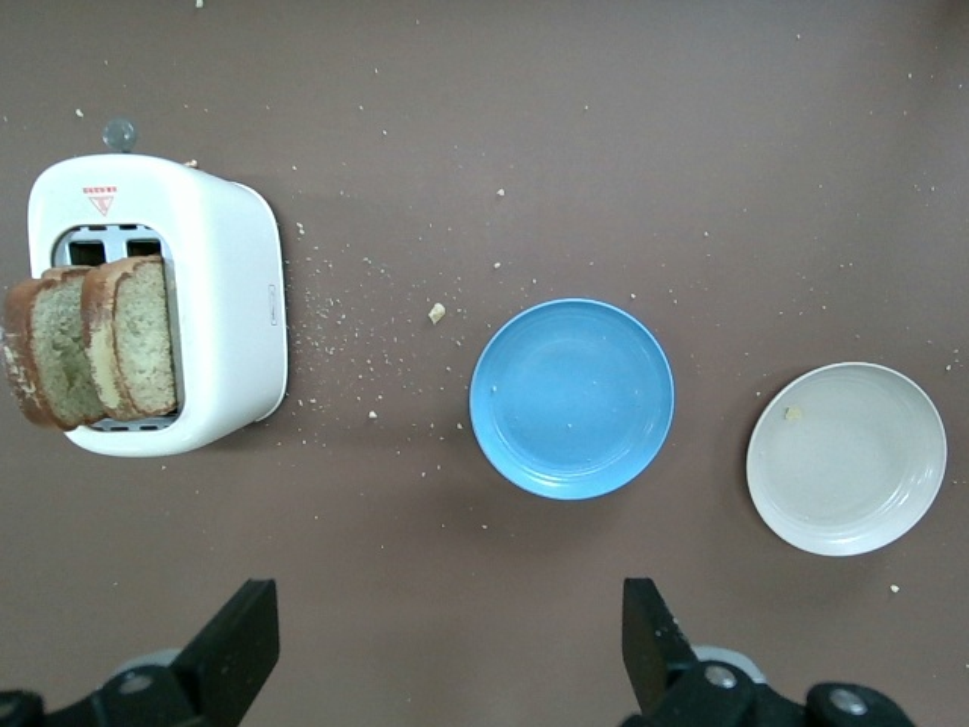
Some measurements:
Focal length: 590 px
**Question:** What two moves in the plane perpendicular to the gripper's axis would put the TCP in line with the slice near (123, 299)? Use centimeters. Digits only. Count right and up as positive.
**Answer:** -22.4, 8.9

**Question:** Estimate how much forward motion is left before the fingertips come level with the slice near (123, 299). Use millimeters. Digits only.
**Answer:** 216

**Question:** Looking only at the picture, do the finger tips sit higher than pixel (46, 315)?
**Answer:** No.

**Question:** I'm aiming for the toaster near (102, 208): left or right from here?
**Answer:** left

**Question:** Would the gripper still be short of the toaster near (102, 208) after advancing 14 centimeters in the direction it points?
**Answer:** Yes.

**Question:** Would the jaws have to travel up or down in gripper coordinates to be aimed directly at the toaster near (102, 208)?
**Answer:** up

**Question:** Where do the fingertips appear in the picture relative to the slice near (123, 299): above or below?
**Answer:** Below.

